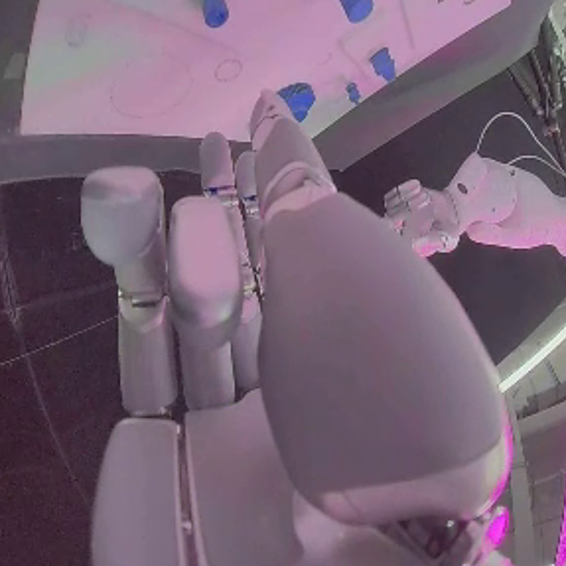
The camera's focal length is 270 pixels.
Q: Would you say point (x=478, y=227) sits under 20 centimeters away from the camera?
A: no
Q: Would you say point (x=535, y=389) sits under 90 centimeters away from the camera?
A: no
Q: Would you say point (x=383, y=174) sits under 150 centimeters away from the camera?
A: yes
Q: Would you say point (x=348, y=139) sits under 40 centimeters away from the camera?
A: no
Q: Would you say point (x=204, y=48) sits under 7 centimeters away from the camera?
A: no
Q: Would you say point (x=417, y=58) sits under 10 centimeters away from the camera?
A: no
